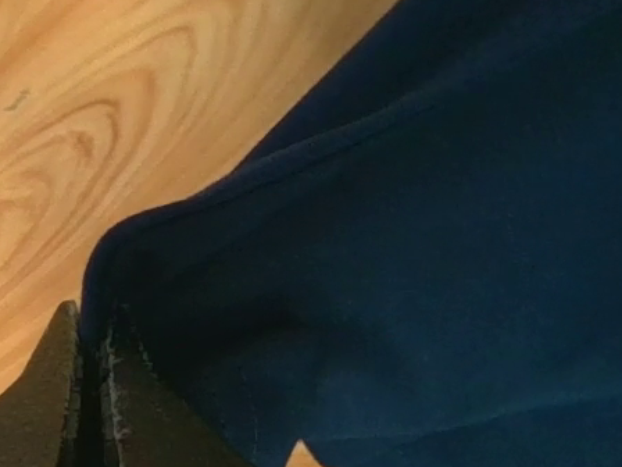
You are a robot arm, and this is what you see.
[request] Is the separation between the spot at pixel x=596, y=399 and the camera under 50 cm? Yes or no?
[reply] Yes.
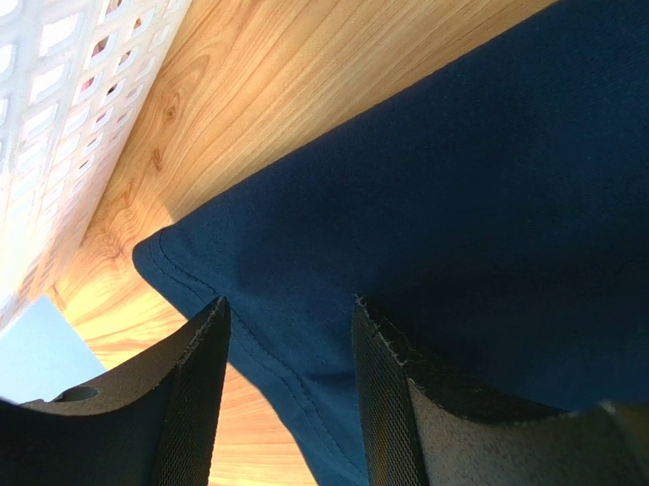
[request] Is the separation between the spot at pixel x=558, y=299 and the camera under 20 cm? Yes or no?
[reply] Yes.
